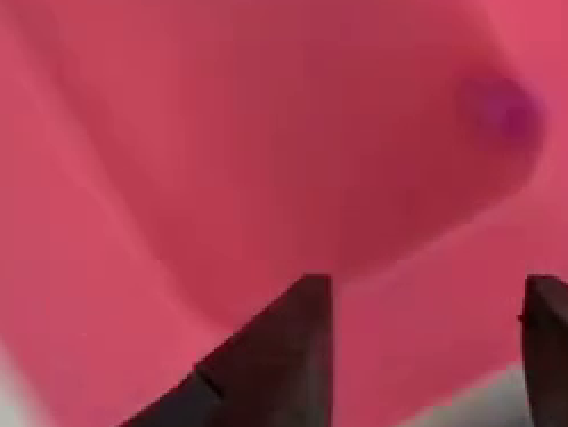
what depth is the spot at (163,158) at
Use mm. Digits only.
Answer:
195
what depth is the spot at (286,361) at
Use mm. Digits only.
Answer:
78
what depth is the spot at (338,254) at
Use mm. Digits only.
Answer:
196
what depth is the spot at (169,341) at
Use mm. Digits only.
Answer:
205
what depth is the spot at (377,51) at
Use mm. Digits only.
Answer:
184
